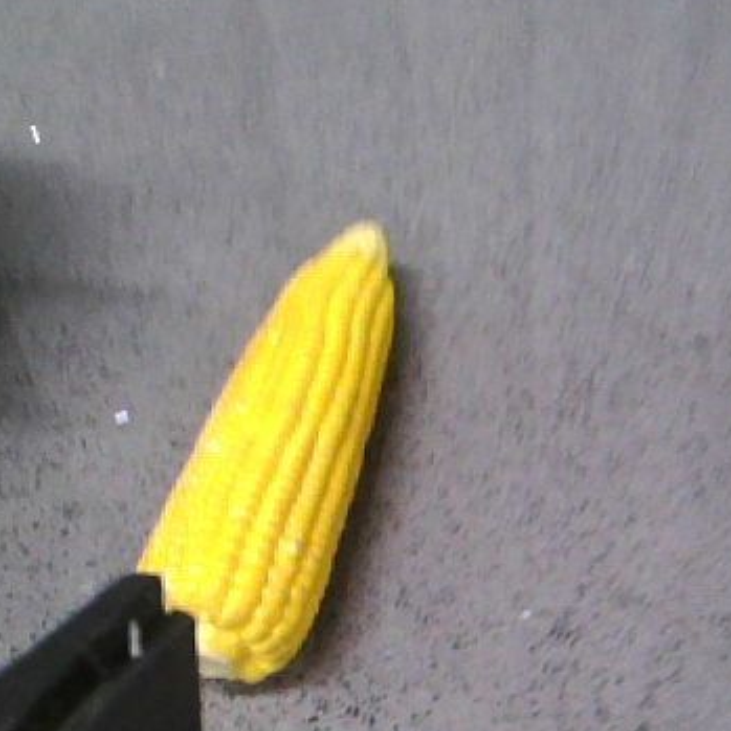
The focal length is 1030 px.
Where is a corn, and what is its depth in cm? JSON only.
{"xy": [241, 547], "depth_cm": 27.8}
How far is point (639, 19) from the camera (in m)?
0.561
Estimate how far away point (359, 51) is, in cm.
54.1
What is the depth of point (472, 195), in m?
0.455
